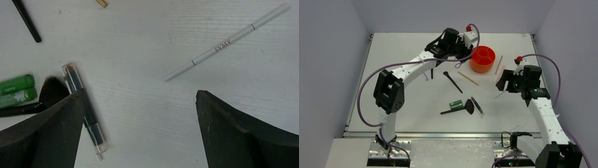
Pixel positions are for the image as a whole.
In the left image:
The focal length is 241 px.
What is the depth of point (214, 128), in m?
0.113
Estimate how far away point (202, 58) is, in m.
0.272
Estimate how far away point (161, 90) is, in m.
0.287
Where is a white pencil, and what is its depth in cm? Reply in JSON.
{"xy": [226, 43], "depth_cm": 26.1}
